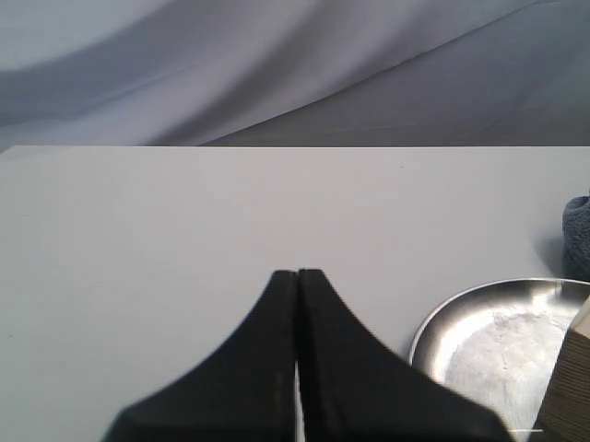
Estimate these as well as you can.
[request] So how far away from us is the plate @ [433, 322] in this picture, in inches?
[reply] 13.9
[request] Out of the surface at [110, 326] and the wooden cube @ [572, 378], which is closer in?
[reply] wooden cube @ [572, 378]
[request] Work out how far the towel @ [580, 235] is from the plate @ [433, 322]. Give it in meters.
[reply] 0.163
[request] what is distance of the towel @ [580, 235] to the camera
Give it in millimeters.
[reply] 402
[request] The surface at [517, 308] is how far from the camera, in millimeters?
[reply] 374
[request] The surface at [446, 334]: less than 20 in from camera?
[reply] yes
